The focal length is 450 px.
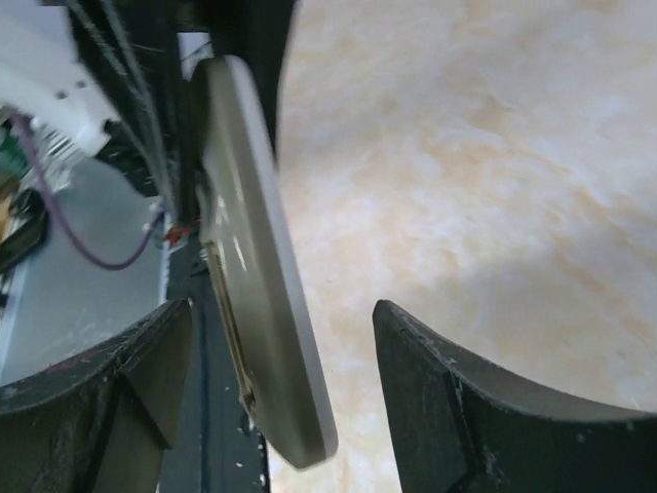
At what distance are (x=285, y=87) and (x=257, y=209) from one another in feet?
1.430

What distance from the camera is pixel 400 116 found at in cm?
41.2

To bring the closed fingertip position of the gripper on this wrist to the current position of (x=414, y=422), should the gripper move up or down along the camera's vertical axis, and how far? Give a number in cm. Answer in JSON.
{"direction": "down", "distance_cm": 1.9}

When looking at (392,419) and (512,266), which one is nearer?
(392,419)

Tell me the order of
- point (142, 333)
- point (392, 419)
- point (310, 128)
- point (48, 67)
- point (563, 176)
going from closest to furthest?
point (142, 333)
point (392, 419)
point (563, 176)
point (48, 67)
point (310, 128)

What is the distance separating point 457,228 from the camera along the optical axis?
339 millimetres

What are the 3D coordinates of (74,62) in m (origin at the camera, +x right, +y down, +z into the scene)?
(-0.214, -0.156, 0.356)

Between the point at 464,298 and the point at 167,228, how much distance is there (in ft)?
1.207

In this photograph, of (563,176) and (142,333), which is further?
(563,176)

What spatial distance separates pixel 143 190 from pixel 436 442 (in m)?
0.415

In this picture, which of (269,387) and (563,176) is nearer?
(269,387)

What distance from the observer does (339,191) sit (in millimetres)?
416

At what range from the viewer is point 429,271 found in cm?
33.7

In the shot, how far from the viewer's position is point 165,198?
141mm

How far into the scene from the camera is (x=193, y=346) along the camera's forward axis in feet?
1.394

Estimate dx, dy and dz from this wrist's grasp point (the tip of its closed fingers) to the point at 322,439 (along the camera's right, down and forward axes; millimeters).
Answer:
(15, 36, -15)

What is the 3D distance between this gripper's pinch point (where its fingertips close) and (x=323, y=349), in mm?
218

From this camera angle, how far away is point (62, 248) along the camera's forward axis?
2.181ft

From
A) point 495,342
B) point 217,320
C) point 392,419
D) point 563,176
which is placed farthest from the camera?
point 217,320

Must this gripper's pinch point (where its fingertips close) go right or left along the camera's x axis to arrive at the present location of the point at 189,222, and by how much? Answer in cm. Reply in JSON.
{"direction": "left", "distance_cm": 2.8}

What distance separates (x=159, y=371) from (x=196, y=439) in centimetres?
31.1

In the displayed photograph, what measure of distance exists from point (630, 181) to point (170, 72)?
289 millimetres

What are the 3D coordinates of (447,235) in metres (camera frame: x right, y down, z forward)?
(0.088, -0.008, 0.341)

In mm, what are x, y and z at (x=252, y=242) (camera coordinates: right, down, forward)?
(-22, -1, 127)

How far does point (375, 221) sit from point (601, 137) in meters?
0.167

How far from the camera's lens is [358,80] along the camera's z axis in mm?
461

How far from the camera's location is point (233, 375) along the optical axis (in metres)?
0.390
